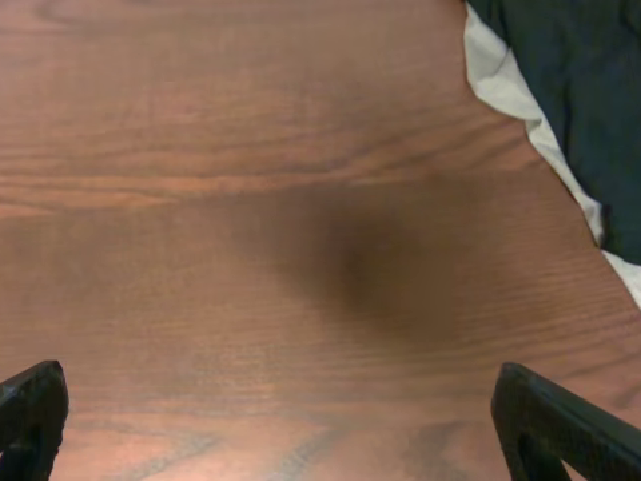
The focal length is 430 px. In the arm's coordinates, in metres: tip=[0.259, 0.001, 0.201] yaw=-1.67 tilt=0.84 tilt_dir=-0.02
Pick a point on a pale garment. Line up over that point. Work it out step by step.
Pale garment: pixel (509, 80)
Going straight down, the gripper lands at: (308, 415)
Gap right in the image ≈ 0.173 m
Gap up in the image ≈ 0.255 m
Image right, in the arm's axes = (cos(yaw), sin(yaw)) = (cos(-1.67), sin(-1.67)) = (-0.099, -0.995)
Image up, in the arm's axes = (-sin(yaw), cos(yaw)) = (0.995, -0.099)
Move = gap right · image right + gap up · image up = 0.173 · (-0.099, -0.995) + 0.255 · (0.995, -0.099) = (0.237, -0.197) m
New position = tip + move = (0.259, 0.001) + (0.237, -0.197) = (0.496, -0.196) m
Length of the move = √(0.237² + (-0.197)²) = 0.308 m
Lined up before the move (within 0.02 m)? 0.308 ≥ 0.02, so no
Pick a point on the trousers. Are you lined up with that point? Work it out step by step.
Trousers: pixel (616, 107)
Going straight down, the gripper lands at: (308, 415)
Gap right in the image ≈ 0.237 m
Gap up in the image ≈ 0.214 m
Image right, in the arm's axes = (cos(yaw), sin(yaw)) = (cos(-1.67), sin(-1.67)) = (-0.099, -0.995)
Image up, in the arm's axes = (-sin(yaw), cos(yaw)) = (0.995, -0.099)
Move = gap right · image right + gap up · image up = 0.237 · (-0.099, -0.995) + 0.214 · (0.995, -0.099) = (0.189, -0.257) m
New position = tip + move = (0.259, 0.001) + (0.189, -0.257) = (0.448, -0.256) m
Length of the move = √(0.189² + (-0.257)²) = 0.319 m
Lined up (within 0.02 m)? 0.319 ≥ 0.02, so no
